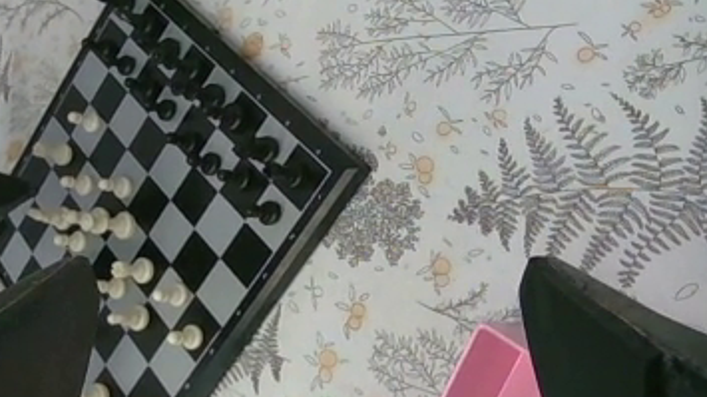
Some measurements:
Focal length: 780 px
Question: If someone said the camera shows the white pawn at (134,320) on the gripper's left, would you agree or disagree?
Answer: agree

Question: Splitting the image down the middle, would the right piece hold less or more of the white pawn than the left piece?
Answer: less

